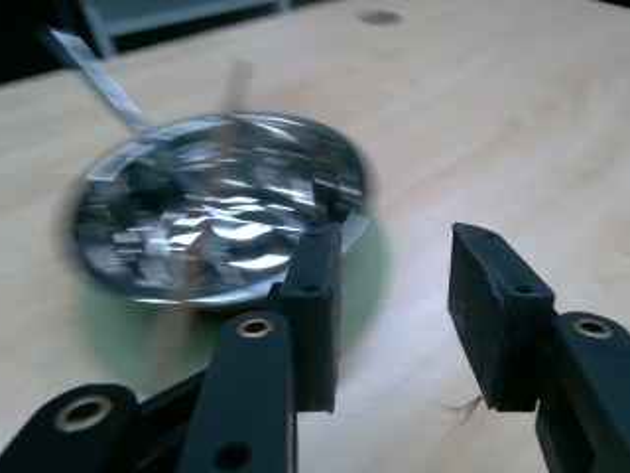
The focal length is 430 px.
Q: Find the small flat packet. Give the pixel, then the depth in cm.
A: I don't see any small flat packet in this image.
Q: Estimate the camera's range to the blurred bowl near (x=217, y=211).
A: The camera is separated from the blurred bowl near (x=217, y=211) by 23.4 cm.
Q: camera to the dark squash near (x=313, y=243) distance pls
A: I don't see the dark squash anywhere in the frame.
